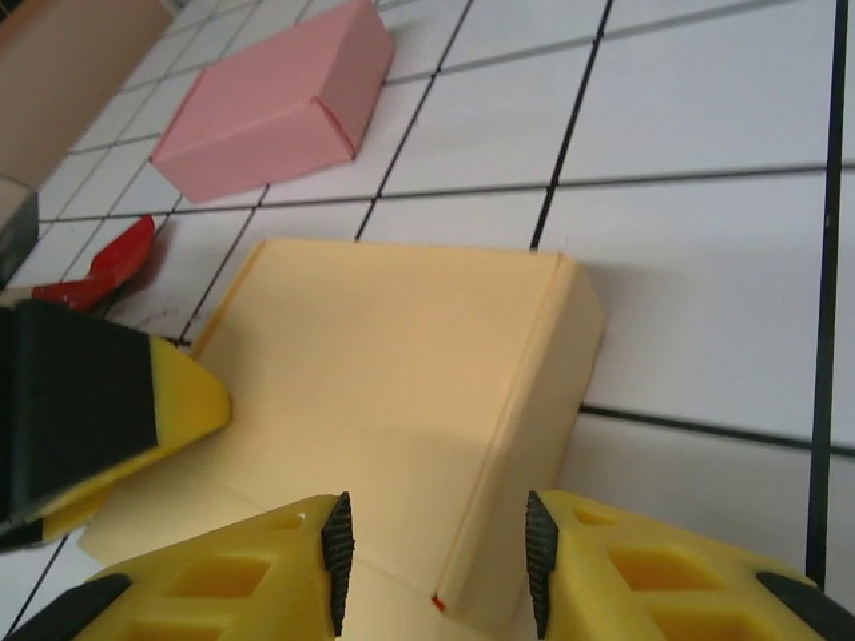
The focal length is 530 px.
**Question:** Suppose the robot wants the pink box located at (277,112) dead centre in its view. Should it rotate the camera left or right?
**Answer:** left

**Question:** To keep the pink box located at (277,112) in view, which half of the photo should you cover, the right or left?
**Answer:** right

